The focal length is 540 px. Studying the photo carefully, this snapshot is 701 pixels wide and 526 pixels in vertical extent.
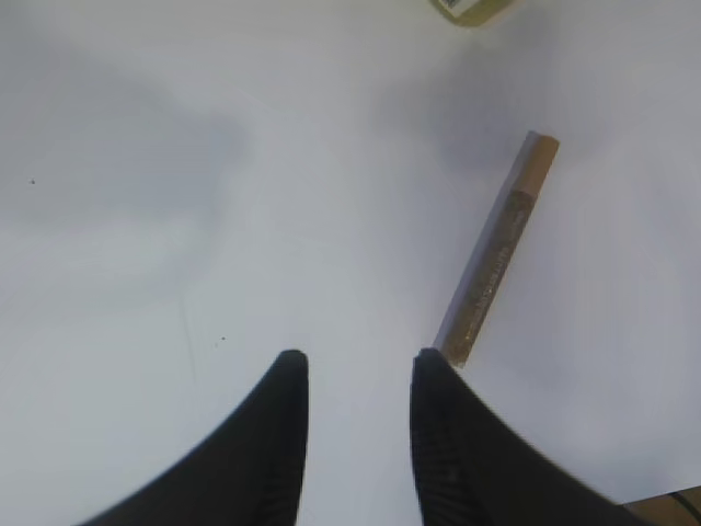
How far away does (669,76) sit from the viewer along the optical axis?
0.982 ft

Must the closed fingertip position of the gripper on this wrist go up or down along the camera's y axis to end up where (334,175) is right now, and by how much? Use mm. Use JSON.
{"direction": "up", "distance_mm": 67}

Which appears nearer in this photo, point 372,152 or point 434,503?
point 434,503

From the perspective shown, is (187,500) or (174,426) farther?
(174,426)

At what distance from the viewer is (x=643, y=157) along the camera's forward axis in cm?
30.2

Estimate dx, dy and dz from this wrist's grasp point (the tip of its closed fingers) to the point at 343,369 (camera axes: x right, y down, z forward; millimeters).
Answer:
(-6, 34, 163)

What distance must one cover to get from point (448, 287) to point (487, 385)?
0.060 meters

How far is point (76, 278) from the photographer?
0.841 ft

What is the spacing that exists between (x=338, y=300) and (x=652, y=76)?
21.0 centimetres

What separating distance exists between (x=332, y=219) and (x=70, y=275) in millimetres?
127

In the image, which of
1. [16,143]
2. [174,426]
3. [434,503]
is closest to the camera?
[434,503]

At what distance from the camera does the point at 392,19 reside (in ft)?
0.889

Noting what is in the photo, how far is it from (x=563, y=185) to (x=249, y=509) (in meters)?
0.272

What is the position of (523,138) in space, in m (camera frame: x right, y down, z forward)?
(0.092, -0.057, 0.289)

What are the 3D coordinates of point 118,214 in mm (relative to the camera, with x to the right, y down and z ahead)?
(-110, -15, 257)

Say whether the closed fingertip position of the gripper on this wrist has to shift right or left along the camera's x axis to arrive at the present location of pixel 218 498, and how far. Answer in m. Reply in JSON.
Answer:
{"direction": "left", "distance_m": 0.018}

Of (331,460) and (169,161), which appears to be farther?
(331,460)

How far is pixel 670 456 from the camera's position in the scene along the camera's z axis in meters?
0.326

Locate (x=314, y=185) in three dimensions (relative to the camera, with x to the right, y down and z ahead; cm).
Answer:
(-1.8, -3.0, 27.2)

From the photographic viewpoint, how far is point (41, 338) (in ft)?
0.839

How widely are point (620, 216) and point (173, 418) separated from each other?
262 mm

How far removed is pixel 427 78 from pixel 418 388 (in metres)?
0.207

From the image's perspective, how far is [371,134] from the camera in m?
0.275

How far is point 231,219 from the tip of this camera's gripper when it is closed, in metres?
0.164

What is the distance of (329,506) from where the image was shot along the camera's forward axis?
0.288 m

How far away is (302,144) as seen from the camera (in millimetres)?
269

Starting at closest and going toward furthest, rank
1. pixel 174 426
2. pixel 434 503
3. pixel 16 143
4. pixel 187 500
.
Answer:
pixel 187 500 < pixel 434 503 < pixel 16 143 < pixel 174 426
